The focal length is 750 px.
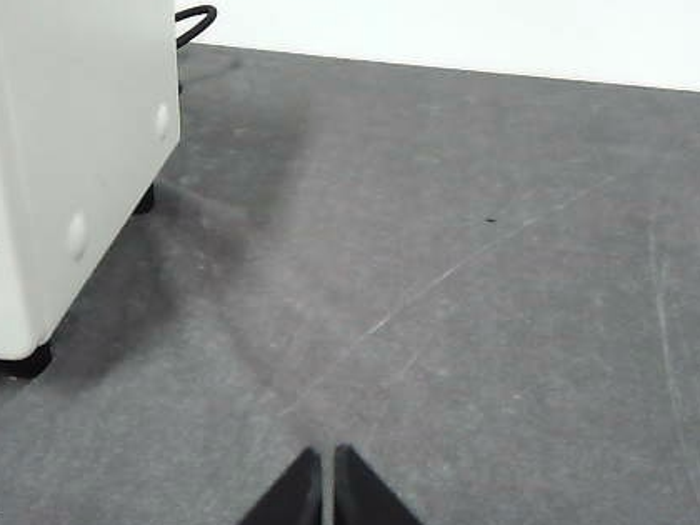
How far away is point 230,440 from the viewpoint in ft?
0.915

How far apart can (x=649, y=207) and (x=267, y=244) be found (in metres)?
0.246

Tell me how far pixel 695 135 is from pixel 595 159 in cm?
11.3

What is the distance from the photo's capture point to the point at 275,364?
0.320 m

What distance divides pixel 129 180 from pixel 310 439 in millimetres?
152

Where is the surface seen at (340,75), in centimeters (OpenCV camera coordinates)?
(-0.8, -16.0, 65.0)

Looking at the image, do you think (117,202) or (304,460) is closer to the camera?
(304,460)

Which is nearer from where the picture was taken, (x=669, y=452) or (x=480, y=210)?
(x=669, y=452)

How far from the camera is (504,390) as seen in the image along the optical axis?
0.319m

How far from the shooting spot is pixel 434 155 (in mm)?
523

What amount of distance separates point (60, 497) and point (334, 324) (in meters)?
0.143

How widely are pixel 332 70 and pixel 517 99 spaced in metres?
0.159

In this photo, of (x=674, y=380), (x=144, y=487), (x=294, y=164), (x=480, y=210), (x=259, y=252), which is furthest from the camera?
(x=294, y=164)

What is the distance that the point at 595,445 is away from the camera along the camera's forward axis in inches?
11.65

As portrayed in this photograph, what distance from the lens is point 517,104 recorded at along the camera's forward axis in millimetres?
629

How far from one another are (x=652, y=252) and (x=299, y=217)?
20.1 centimetres

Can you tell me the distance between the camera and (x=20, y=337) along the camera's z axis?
26.1cm

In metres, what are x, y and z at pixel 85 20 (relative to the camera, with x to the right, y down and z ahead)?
(-0.097, -0.089, 0.278)

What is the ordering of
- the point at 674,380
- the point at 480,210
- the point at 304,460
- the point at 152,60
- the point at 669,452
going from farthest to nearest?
the point at 480,210 → the point at 152,60 → the point at 674,380 → the point at 669,452 → the point at 304,460

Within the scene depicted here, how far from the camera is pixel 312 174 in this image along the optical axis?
482 millimetres

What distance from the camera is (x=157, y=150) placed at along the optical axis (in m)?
0.389

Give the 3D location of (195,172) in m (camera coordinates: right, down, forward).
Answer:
(-0.097, -0.056, 0.469)

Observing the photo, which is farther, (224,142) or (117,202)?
(224,142)
